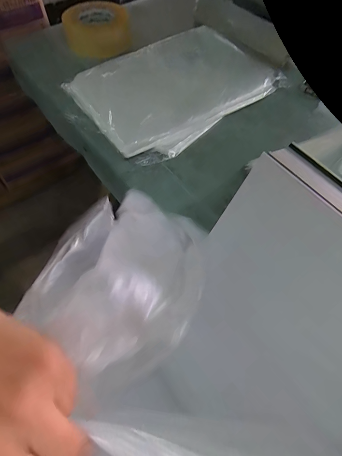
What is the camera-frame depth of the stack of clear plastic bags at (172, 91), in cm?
50.8
